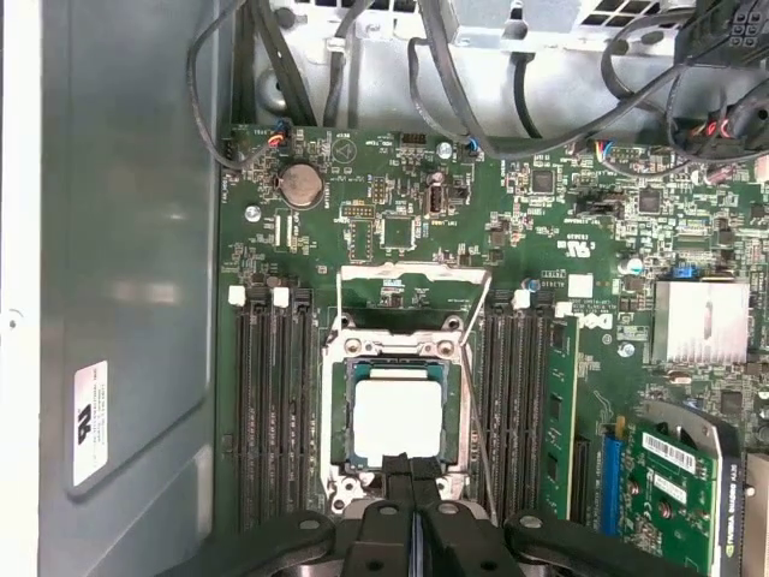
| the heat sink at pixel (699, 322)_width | 1.9 inches |
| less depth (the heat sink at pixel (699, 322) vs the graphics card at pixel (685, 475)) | the graphics card |
